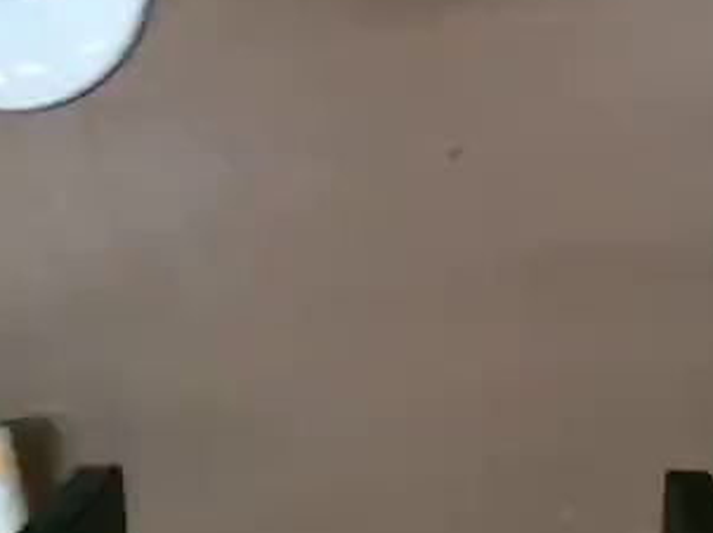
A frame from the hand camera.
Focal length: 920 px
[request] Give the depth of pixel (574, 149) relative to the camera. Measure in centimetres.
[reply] 45.1 cm
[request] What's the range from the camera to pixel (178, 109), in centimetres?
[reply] 47.5 cm
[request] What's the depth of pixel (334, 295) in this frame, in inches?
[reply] 18.8 in
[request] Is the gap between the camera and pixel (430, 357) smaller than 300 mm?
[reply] no
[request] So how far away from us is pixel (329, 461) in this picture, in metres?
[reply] 0.491 m
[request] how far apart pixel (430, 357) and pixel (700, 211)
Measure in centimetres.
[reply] 15.6 cm
